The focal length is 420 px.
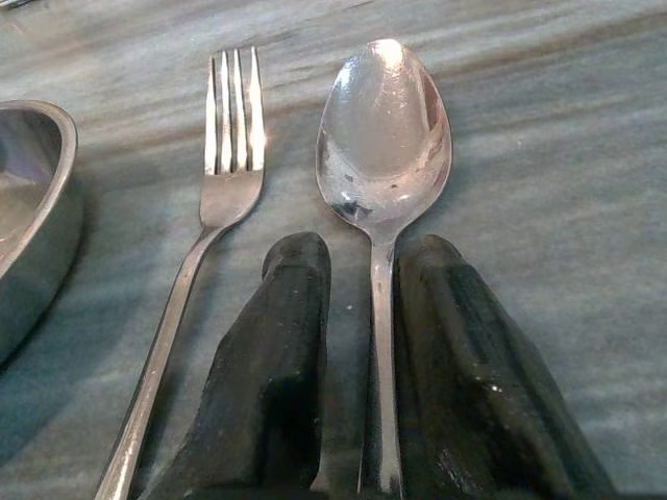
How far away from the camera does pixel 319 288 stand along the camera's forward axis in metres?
0.086

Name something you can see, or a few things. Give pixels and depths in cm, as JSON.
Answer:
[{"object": "spoon", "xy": [384, 124], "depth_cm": 13.0}]

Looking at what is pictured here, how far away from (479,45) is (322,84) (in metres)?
0.062

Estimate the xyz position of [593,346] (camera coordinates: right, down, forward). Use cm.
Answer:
(5.0, 2.0, 8.2)

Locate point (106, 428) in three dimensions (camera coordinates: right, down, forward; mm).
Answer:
(-52, 42, 97)

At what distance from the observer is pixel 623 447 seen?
2.77 inches

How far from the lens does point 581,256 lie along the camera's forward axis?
3.74 inches

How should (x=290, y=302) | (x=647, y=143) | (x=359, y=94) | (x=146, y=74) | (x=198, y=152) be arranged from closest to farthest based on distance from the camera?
(x=290, y=302)
(x=647, y=143)
(x=359, y=94)
(x=198, y=152)
(x=146, y=74)

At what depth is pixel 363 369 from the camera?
91mm

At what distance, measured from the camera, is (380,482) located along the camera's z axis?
79mm

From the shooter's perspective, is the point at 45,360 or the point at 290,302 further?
the point at 45,360

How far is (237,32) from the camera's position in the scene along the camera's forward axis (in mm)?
237

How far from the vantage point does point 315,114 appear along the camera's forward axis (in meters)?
0.159

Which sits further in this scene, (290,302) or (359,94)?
(359,94)

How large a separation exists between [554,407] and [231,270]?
0.277ft

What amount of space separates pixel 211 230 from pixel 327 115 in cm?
5.1

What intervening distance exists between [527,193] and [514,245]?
1.8 cm

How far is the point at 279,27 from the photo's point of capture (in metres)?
0.226
